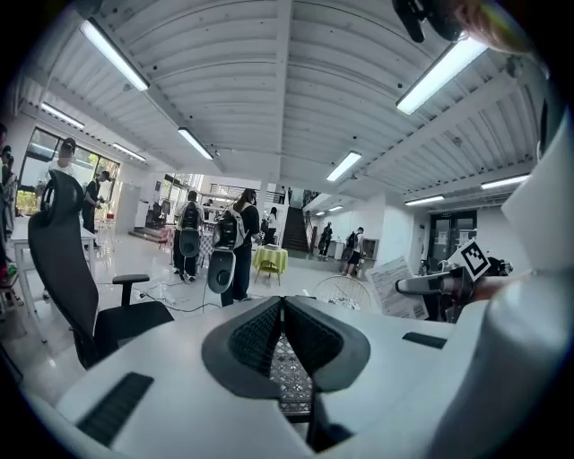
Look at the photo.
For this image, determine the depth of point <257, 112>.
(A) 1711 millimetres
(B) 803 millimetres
A
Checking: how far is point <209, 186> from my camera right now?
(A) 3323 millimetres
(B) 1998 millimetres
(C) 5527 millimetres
C
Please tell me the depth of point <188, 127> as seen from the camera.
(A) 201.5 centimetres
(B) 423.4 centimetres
A
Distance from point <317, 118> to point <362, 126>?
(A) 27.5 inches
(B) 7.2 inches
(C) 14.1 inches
A
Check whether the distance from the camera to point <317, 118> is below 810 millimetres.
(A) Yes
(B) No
B
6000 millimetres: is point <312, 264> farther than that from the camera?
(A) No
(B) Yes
A
